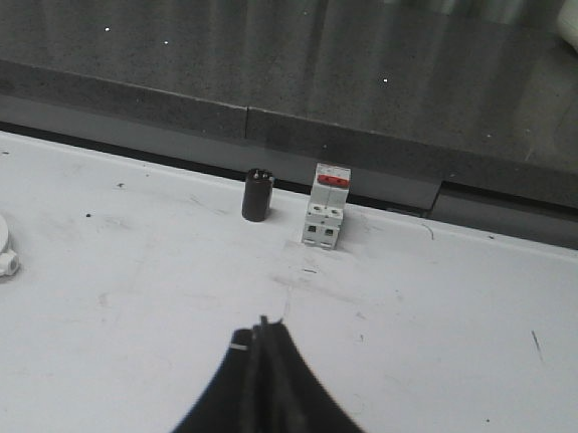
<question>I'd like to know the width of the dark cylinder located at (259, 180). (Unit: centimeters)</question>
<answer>2.9</answer>
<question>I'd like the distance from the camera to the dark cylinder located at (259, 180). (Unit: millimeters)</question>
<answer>514</answer>
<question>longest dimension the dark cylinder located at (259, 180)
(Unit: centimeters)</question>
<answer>5.7</answer>
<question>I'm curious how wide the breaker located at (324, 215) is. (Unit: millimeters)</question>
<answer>34</answer>
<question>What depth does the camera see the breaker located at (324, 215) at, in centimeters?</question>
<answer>48.8</answer>
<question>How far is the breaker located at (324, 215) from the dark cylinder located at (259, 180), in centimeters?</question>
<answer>7.8</answer>
